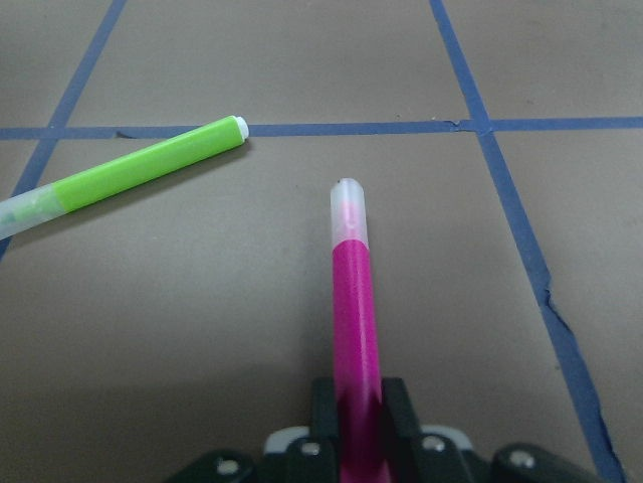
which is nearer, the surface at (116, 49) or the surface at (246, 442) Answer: the surface at (246, 442)
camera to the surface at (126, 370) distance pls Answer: approx. 0.176 meters
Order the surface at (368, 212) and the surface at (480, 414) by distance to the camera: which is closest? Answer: the surface at (480, 414)
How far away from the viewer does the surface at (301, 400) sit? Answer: approx. 0.169 meters
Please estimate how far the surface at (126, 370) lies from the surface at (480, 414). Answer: approx. 0.131 meters
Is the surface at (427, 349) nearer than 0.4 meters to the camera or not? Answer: yes
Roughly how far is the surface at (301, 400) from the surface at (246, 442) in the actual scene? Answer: approx. 0.023 meters
